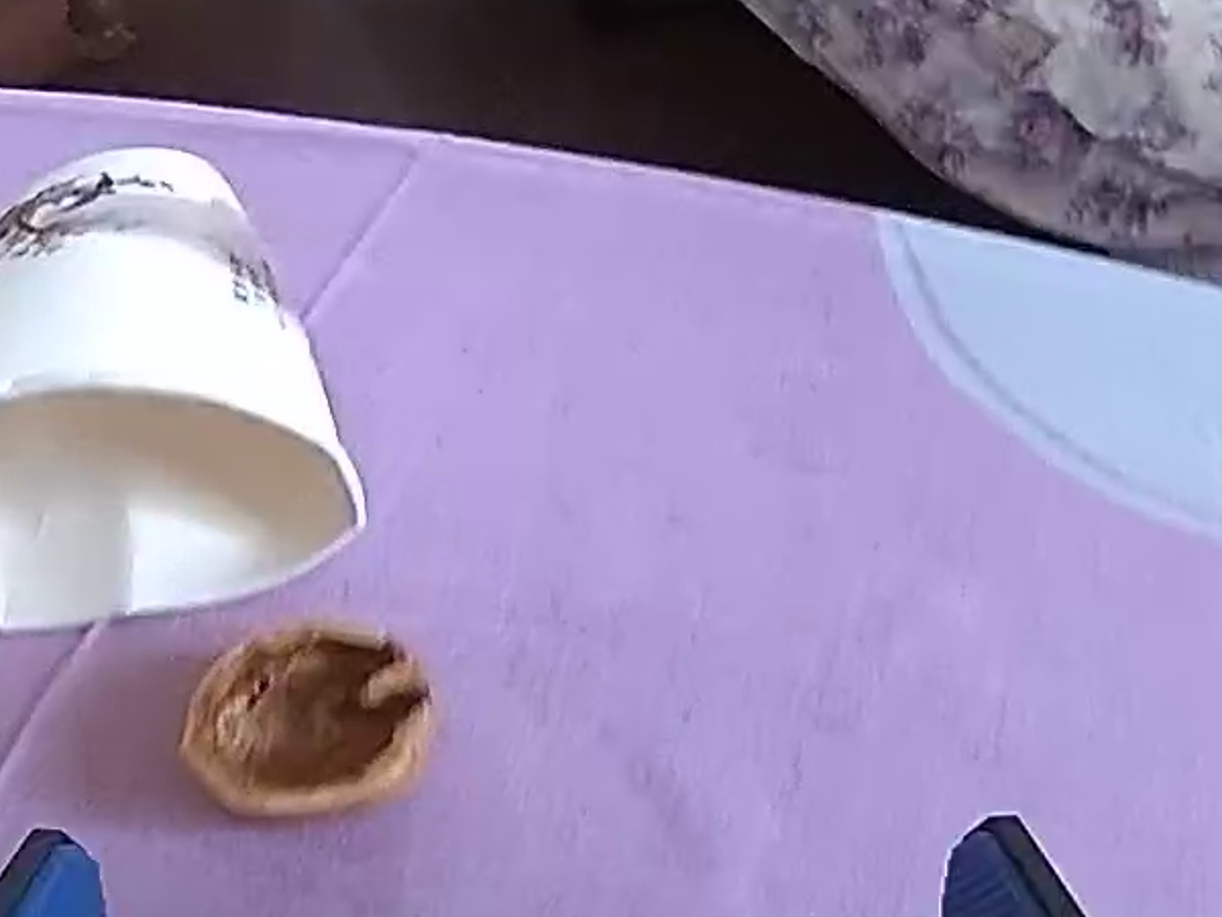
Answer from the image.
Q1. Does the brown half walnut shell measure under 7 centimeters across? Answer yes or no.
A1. yes

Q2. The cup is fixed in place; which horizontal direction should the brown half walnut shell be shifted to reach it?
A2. left

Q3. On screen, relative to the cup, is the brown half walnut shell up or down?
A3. down

